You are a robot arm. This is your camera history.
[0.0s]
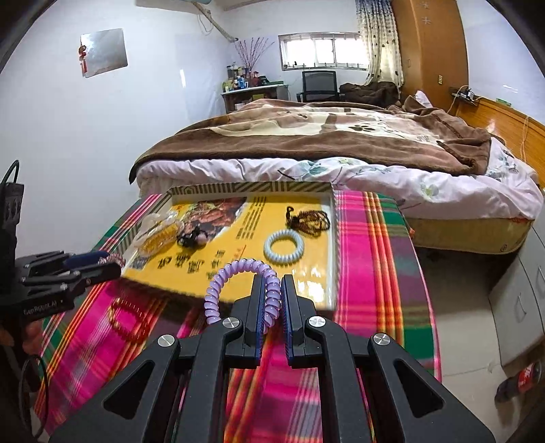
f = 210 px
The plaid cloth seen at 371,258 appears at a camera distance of 0.24 m.
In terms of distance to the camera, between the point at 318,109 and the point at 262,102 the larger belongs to the point at 262,102.
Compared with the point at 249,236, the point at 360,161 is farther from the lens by 0.28 m.
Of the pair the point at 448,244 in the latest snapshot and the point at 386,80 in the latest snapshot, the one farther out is the point at 386,80 in the latest snapshot.
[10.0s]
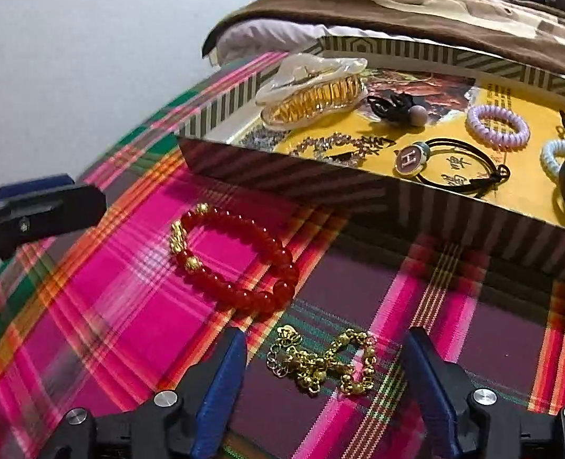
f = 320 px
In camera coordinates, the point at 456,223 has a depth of 0.13 m.
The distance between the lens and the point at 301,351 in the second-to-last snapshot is 0.07 m.
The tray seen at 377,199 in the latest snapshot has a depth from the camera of 0.15 m.
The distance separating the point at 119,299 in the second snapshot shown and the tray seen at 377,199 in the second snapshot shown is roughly 0.15 m.
